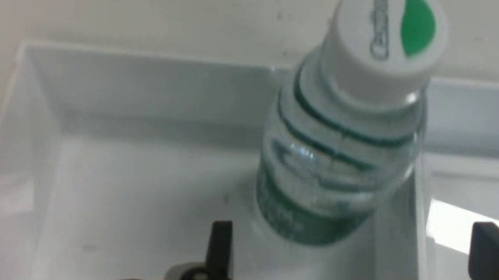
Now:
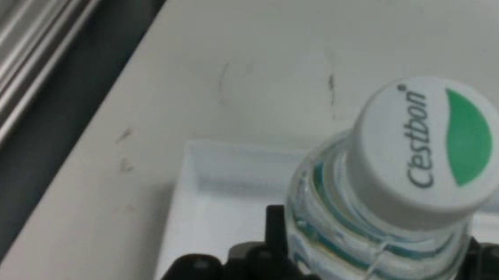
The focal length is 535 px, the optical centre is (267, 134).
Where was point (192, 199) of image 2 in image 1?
[46, 145]
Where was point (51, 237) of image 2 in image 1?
out of view
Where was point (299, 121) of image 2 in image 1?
[229, 22]
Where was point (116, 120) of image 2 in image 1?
out of view
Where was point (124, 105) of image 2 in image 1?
out of view
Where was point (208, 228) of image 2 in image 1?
[81, 188]
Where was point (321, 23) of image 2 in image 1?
out of view
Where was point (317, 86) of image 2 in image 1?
out of view
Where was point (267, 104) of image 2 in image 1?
out of view
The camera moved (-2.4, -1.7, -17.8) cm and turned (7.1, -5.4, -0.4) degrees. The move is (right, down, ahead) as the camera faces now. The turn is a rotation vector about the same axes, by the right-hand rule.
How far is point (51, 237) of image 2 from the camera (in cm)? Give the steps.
Same point in image 1: out of view, so can't triangulate
Depth by eye ≈ 48.9 cm
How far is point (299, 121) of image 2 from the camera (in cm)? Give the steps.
Same point in image 1: (229, 22)
Lens distortion: small
Corrected for the turn = (229, 22) rotated by (-7.1, 5.4, 0.4) degrees = (280, 90)
Shift in y = 90 - 121 = -31 px
Pixels from centre = 90 - 134 = -44 px
Depth = (focal length · move down - pixels from centre · move ahead) / shift = (535 · (-1.7) - (-44) · (-17.8)) / (-31) = (-909.5 - 783.2) / (-31) = -1692.7 / (-31) = 54.6 cm
